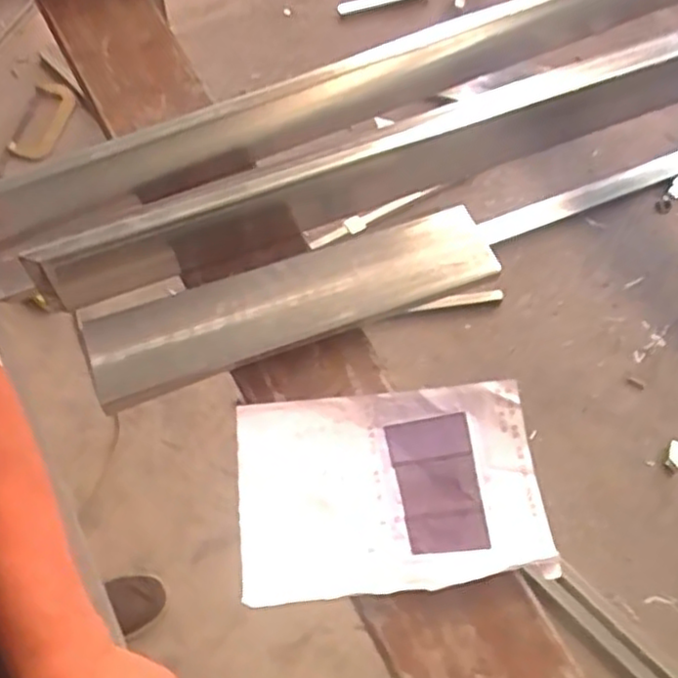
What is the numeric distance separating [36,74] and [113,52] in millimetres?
1338

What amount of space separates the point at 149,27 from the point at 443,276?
0.599 metres

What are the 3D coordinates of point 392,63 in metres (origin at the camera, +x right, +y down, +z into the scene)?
(0.079, -0.410, 1.070)

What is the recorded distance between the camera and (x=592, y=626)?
1.354 meters

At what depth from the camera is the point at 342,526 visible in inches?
27.75

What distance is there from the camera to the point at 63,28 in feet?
3.496

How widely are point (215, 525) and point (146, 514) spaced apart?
0.146 m

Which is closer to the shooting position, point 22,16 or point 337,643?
point 337,643

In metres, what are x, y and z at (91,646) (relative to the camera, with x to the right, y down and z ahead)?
(-0.151, 0.187, 0.436)

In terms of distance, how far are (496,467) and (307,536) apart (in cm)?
20.4

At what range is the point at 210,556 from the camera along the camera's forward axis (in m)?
1.409

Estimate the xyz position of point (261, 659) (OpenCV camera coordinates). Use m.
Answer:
(-0.140, 0.580, 1.296)

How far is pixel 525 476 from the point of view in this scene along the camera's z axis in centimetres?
73.3

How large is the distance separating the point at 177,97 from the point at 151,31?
0.482 feet

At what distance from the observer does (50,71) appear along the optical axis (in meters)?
2.192

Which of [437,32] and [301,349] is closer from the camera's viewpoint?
[301,349]

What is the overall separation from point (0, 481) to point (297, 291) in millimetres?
421

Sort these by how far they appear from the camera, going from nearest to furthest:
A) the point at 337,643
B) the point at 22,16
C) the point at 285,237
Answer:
the point at 285,237 < the point at 337,643 < the point at 22,16

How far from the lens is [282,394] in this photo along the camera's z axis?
78.2cm

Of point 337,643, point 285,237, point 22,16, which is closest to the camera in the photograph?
point 285,237

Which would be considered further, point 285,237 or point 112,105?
point 112,105

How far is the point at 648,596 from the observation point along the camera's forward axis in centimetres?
140.8

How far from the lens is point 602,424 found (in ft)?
5.199
